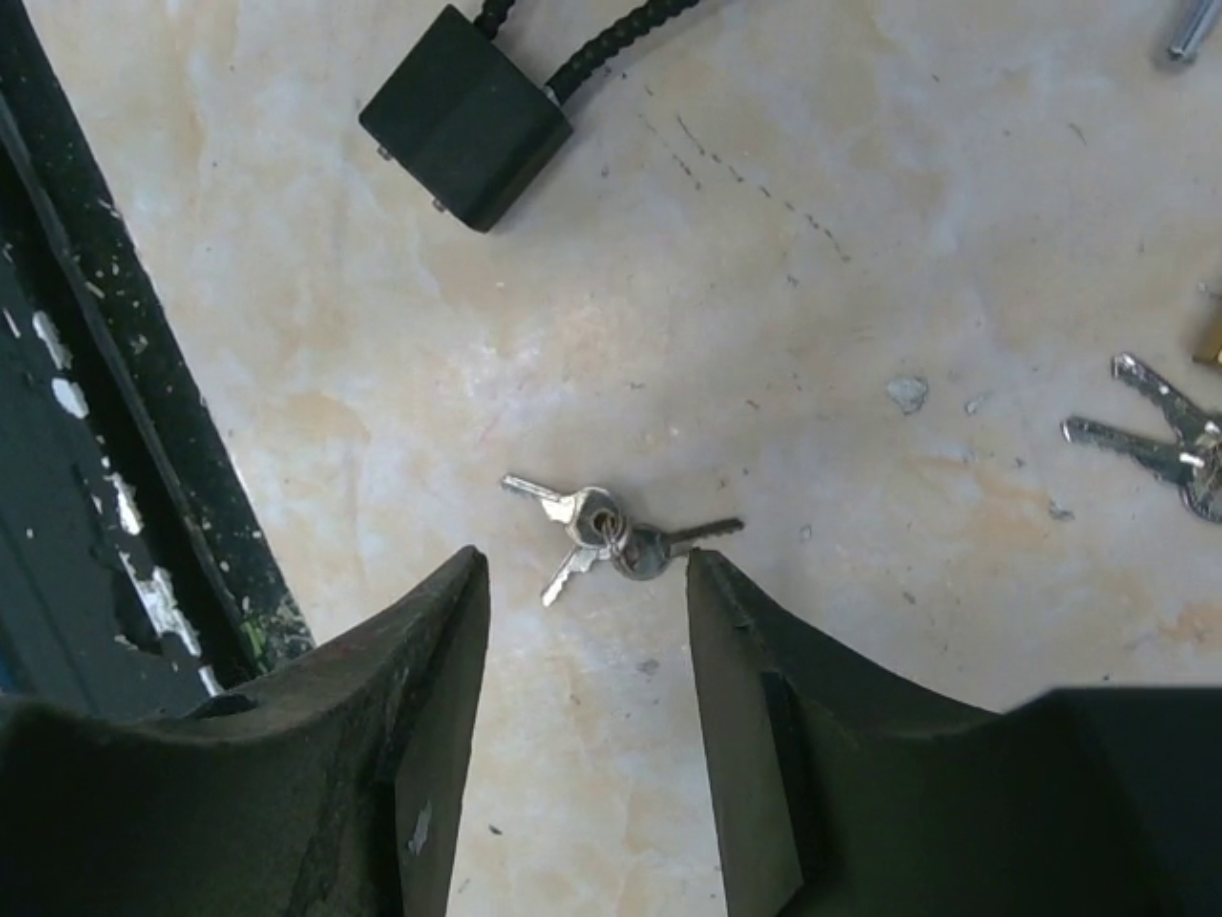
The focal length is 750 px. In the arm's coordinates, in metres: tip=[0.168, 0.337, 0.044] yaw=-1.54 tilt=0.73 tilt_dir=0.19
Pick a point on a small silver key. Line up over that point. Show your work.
Small silver key: pixel (652, 549)
Where the gripper would land: (613, 527)
Offset right in the picture ≈ 0.010 m
Offset up in the picture ≈ -0.004 m
Picture right, in the arm's axes = (cos(yaw), sin(yaw)) = (cos(-1.54), sin(-1.54)) = (0.031, -1.000)
Picture up, in the arm's axes = (-sin(yaw), cos(yaw)) = (1.000, 0.031)
Move = offset right · picture right + offset up · picture up = 0.010 · (0.031, -1.000) + (-0.004) · (1.000, 0.031) = (-0.004, -0.010) m
New position = tip + move = (0.168, 0.337) + (-0.004, -0.010) = (0.164, 0.327) m
Distance to move = √((-0.004)² + (-0.010)²) = 0.011 m
Lined up already (within 0.02 m)? 0.011 < 0.02, so yes
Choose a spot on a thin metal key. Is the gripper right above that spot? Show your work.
Thin metal key: pixel (1186, 463)
Where the gripper would land: (613, 527)
Offset right in the picture ≈ 0.124 m
Offset up in the picture ≈ 0.020 m
Picture right, in the arm's axes = (cos(yaw), sin(yaw)) = (cos(-1.54), sin(-1.54)) = (0.031, -1.000)
Picture up, in the arm's axes = (-sin(yaw), cos(yaw)) = (1.000, 0.031)
Move = offset right · picture right + offset up · picture up = 0.124 · (0.031, -1.000) + 0.020 · (1.000, 0.031) = (0.024, -0.123) m
New position = tip + move = (0.168, 0.337) + (0.024, -0.123) = (0.192, 0.214) m
Distance to move = √(0.024² + (-0.123)²) = 0.125 m
Lined up (within 0.02 m)? 0.125 ≥ 0.02, so no
